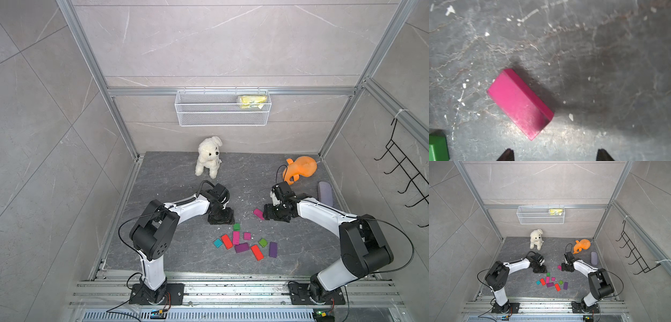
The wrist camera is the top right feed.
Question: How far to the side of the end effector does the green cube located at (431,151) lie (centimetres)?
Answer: 14.4 cm left.

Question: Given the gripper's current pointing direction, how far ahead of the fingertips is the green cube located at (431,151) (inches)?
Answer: 1.3 in.

